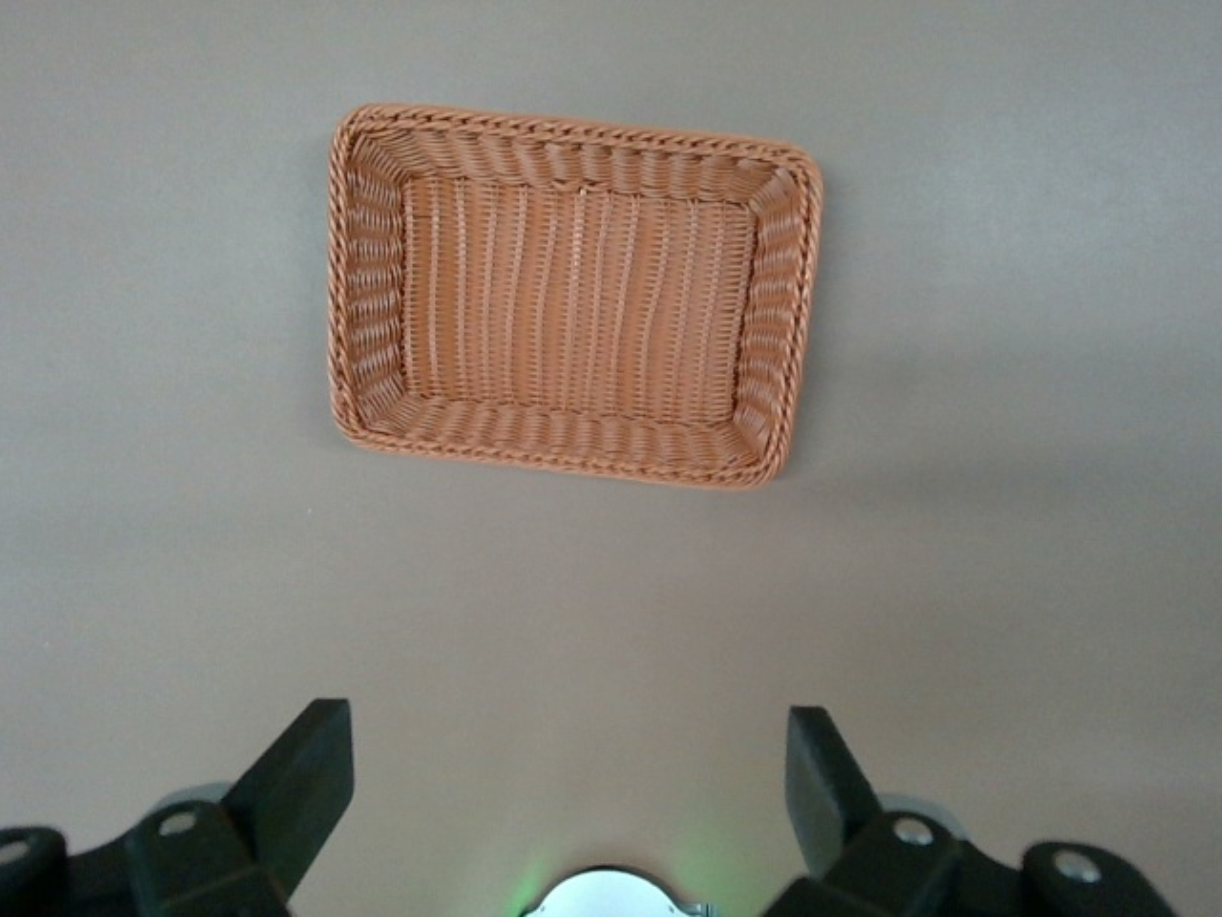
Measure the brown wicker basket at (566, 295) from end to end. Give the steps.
Physical size ≈ 34.1 cm
Edges: (331, 273), (806, 320)
Size in pixels = √((806 - 331)² + (320 - 273)²) = 477 px
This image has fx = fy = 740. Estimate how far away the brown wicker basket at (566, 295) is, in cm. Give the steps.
Depth = focal length · physical size / size in pixels = 740 · 34.1 / 477 = 52.9 cm
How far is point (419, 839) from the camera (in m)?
0.712
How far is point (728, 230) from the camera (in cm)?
56.4
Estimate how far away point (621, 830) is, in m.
0.700
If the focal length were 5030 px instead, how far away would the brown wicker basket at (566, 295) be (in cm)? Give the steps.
Depth = focal length · physical size / size in pixels = 5030 · 34.1 / 477 = 359.6 cm
